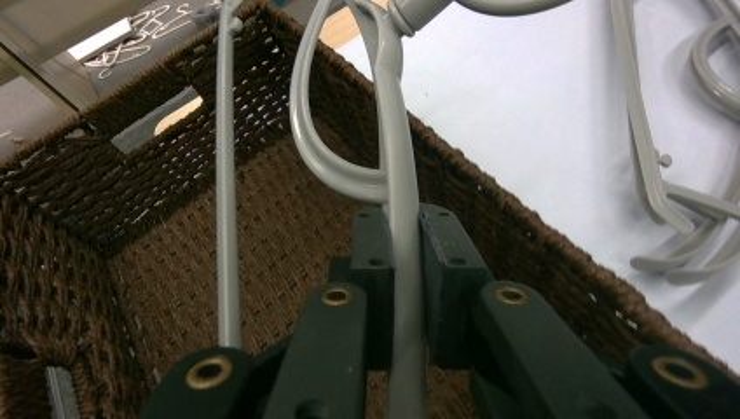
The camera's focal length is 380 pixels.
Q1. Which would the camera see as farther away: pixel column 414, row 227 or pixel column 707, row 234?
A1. Pixel column 707, row 234.

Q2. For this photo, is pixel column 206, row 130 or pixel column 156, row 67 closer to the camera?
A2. Pixel column 156, row 67.

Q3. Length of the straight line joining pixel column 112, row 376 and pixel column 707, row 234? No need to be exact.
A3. Approx. 42cm.

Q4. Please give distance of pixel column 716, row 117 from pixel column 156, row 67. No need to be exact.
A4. Approx. 45cm.

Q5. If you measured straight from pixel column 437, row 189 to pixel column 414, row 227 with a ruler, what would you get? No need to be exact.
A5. Approx. 14cm.

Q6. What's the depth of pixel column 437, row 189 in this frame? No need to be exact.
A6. Approx. 24cm.

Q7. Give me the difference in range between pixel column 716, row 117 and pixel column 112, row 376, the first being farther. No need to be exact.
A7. Approx. 5cm.

